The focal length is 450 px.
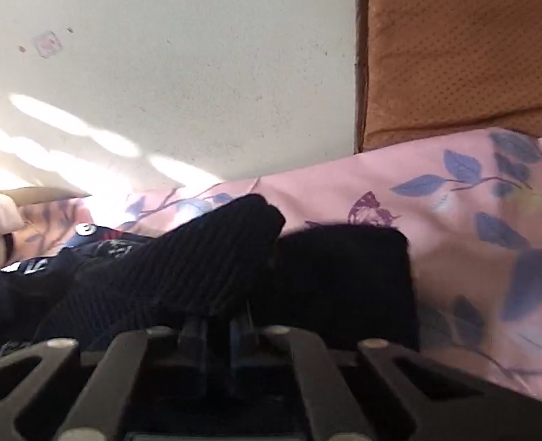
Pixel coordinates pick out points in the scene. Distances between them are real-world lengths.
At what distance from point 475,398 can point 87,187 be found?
0.47 meters

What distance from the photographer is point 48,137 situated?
43.5cm

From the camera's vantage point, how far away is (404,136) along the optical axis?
34.5 centimetres

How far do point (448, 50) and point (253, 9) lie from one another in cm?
14.9

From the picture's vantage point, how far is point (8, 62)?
1.276ft

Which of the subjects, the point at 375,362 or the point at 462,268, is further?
the point at 462,268

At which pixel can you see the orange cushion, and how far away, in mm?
(529, 19), 267 mm

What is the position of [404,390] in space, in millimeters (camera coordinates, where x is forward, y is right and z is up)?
(72, 23, -29)

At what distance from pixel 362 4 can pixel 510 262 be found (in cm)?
20.3

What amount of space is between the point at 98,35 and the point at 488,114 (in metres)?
0.33

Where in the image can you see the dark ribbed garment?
(176, 275)

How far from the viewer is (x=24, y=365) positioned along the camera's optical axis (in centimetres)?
7.5

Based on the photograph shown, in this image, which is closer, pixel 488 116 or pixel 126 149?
pixel 488 116

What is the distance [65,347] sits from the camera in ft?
0.27

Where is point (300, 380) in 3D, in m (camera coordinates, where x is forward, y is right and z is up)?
(0.077, 0.006, -0.028)

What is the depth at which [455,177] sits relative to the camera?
11.74 inches

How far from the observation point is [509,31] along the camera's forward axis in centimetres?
27.6

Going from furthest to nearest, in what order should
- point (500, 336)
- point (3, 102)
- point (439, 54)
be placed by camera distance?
1. point (3, 102)
2. point (439, 54)
3. point (500, 336)

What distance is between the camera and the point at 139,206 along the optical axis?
460 millimetres
